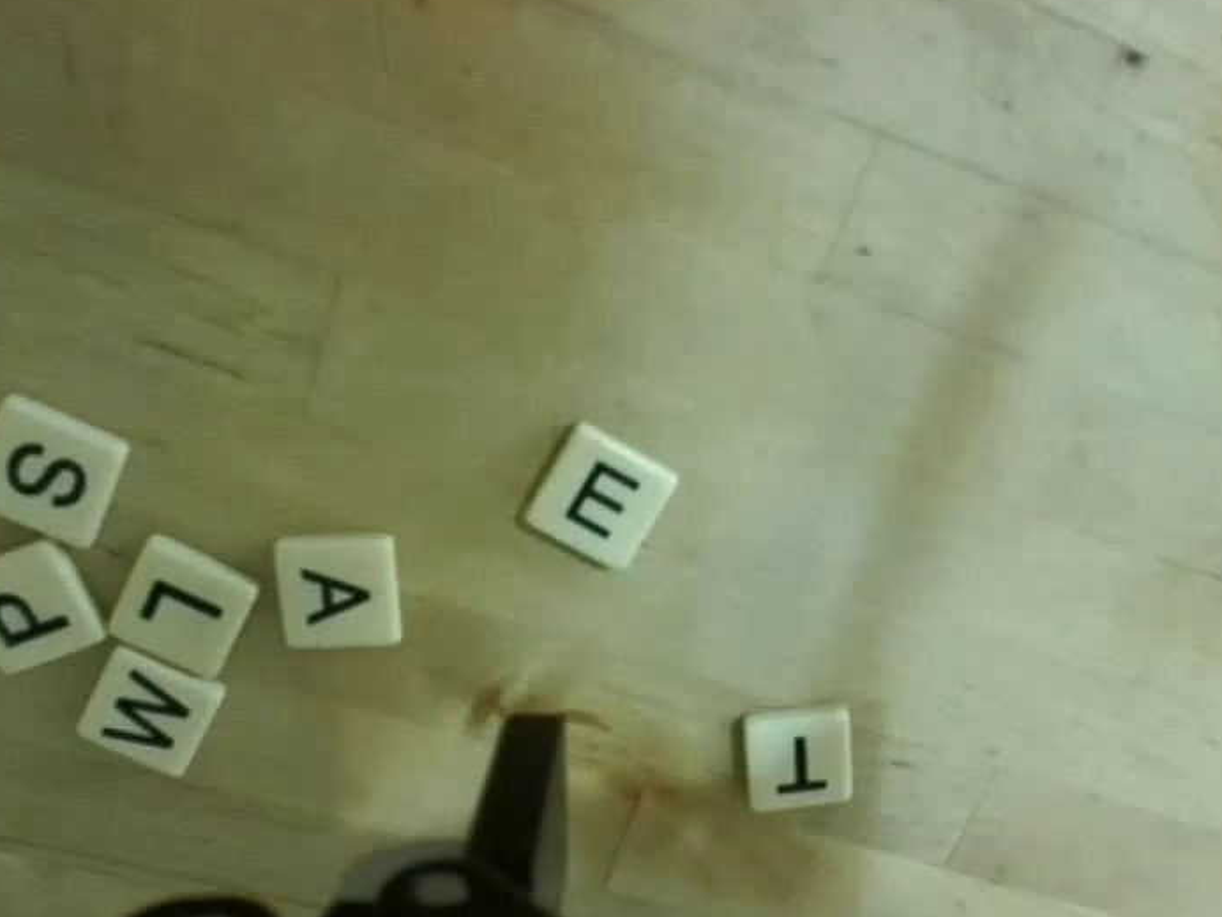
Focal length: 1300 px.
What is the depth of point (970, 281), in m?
0.203
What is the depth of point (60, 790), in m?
0.226
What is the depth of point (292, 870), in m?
0.236
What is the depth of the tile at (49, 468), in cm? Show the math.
Physical size ≈ 1.9 cm
Edges: (26, 525), (71, 417)
Size in the image = √((71 − 26)² + (525 − 417)²) = 117 px
Distance from the camera = focal length × physical size / size in the image = 1300 × 1.9 / 117 = 21.1 cm
